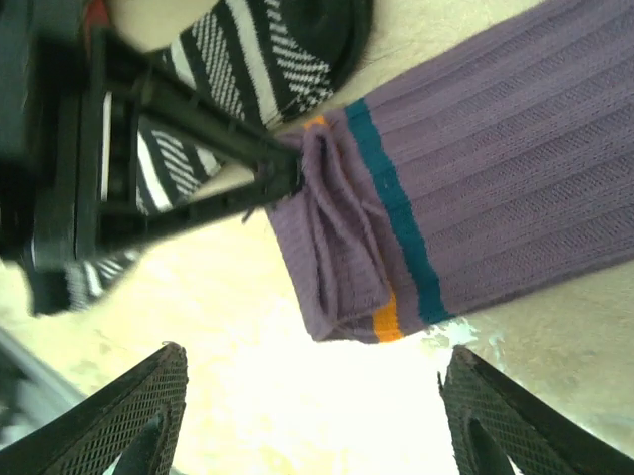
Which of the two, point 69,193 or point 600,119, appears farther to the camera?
point 600,119

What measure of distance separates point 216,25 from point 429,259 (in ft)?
0.533

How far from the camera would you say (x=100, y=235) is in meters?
0.102

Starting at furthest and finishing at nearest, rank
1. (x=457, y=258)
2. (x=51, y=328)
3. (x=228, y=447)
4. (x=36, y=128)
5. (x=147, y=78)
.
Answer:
(x=51, y=328) > (x=228, y=447) > (x=457, y=258) > (x=147, y=78) > (x=36, y=128)

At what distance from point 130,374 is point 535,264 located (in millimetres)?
119

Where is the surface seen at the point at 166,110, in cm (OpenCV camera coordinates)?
(-4.8, -4.1, 12.5)

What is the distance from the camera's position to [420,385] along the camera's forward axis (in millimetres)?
148

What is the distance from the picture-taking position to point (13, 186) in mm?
89

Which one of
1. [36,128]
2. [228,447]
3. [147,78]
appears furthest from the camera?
[228,447]

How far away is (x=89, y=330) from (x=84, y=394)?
0.153ft

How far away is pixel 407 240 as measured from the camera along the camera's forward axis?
14.3 centimetres

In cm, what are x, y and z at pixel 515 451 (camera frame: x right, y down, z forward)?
(3.4, 3.6, 6.7)

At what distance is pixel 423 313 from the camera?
0.138m

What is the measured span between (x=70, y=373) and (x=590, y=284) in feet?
1.088

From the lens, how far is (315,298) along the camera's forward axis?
135 mm

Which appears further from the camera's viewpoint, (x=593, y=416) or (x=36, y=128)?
(x=593, y=416)

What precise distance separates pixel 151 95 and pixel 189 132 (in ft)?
0.062

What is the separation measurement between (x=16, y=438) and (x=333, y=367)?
34.0cm

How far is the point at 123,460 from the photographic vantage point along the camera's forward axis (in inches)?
3.14

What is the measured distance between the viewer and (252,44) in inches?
7.49

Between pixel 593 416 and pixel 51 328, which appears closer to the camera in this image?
pixel 593 416

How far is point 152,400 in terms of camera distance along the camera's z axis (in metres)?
0.079

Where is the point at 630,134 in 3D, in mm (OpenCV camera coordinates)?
(93, -30, 117)
